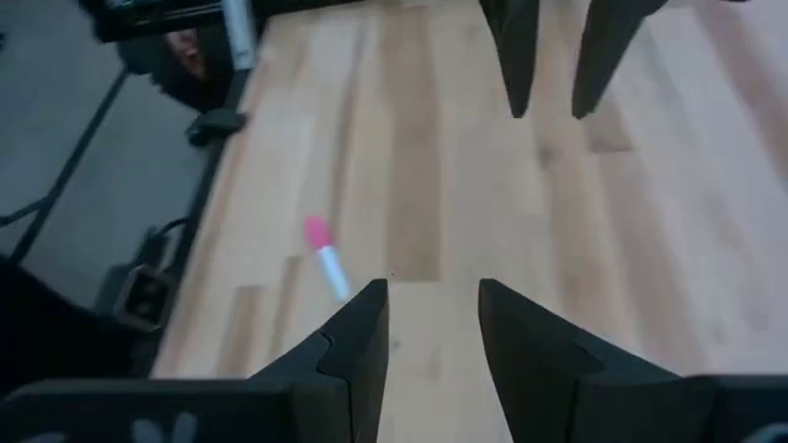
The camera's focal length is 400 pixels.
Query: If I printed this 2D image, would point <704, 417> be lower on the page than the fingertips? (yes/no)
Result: yes
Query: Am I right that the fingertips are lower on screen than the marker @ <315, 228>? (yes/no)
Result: yes
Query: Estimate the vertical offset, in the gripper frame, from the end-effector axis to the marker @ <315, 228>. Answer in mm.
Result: down: 74 millimetres
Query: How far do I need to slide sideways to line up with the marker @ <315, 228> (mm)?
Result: left: 83 millimetres
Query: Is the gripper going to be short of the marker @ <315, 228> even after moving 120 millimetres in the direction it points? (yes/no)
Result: yes
